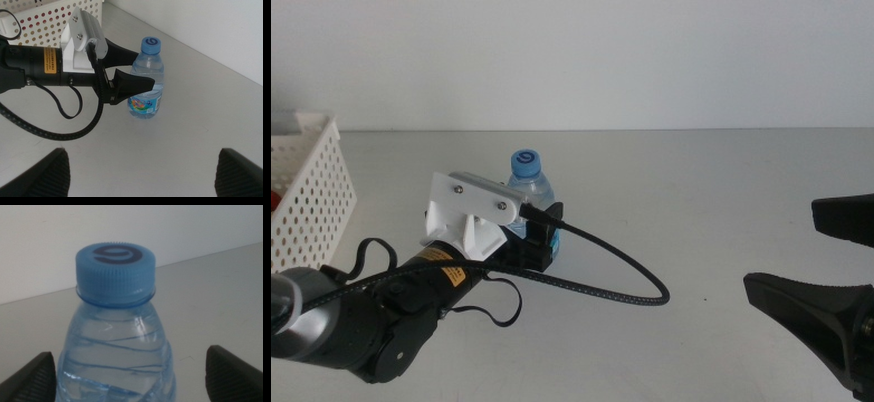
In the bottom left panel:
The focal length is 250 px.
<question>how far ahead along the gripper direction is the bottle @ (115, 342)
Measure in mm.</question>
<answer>169 millimeters</answer>
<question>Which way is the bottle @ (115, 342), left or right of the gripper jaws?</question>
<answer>Left</answer>
